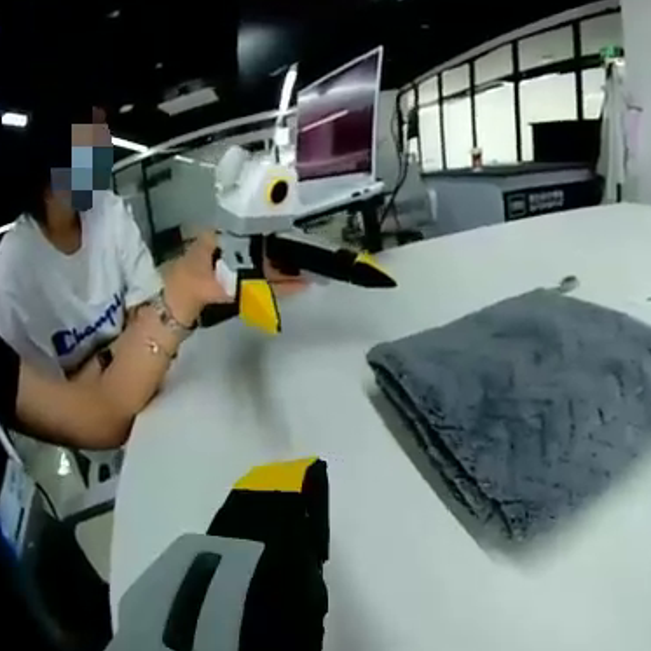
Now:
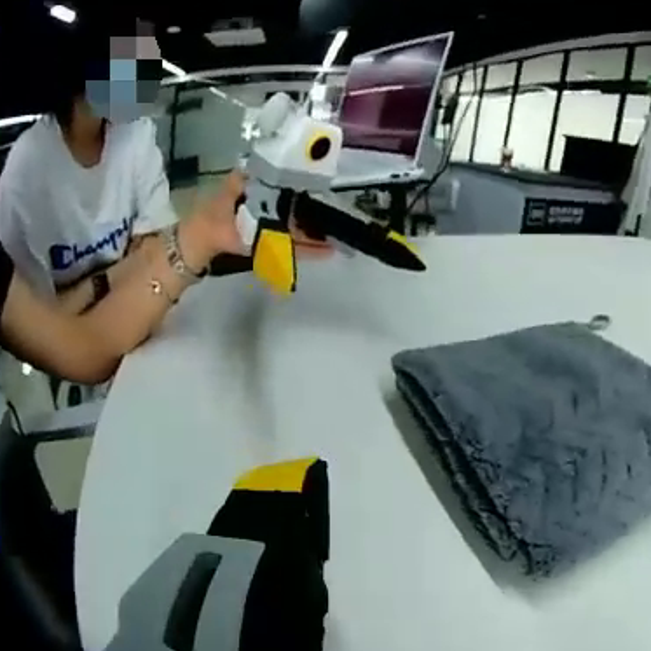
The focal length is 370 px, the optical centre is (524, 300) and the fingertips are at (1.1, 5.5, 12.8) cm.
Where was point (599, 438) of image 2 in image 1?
[563, 388]
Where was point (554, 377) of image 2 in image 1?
[516, 340]
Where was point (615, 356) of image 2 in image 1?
[579, 310]
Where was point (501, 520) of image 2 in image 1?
[472, 483]
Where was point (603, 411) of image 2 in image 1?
[567, 362]
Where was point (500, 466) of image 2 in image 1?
[462, 429]
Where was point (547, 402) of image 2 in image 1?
[507, 363]
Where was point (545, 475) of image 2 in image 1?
[509, 432]
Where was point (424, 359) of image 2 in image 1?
[389, 348]
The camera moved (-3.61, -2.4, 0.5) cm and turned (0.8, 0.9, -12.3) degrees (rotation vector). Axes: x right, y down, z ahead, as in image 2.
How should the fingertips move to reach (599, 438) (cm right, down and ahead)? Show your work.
Match in image 1: (563, 388)
Lens distortion: too large to triangulate
Depth ≈ 20.4 cm
Right of the camera ≈ 4.4 cm
Down from the camera ≈ 8.2 cm
Offset = (right, down, depth) - fingertips = (4.4, 8.2, 20.4) - (1.1, 5.5, 12.8) = (3.3, 2.7, 7.6) cm
Between the fingers? no
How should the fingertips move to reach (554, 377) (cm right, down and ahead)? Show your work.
Match in image 1: (516, 340)
Lens distortion: small
Without the rotation = (516, 340) rotated by (-0.8, -0.9, 12.3) degrees = (501, 342)
Disparity in x = 501 - 554 = -53 px
Pixels from centre = 501 - 524 = -23 px
Depth = (focal length × move right - pixels from centre × move ahead) / disparity = (370 × (-3.61) - (-23) × 0.5) / (-53) = (-1335.7 - (-11.5)) / (-53) = -1324.2 / (-53) = 25.0 cm
Right of the camera = (x - centre x) × depth / focal length = (554 - 524) × 25.0 / 370 = 2.0 cm
Down from the camera = (y - centre y) × depth / focal length = (377 - 300) × 25.0 / 370 = 5.2 cm
Offset = (right, down, depth) - fingertips = (2.0, 5.2, 25.0) - (1.1, 5.5, 12.8) = (0.9, -0.3, 12.2) cm
Between the fingers? no
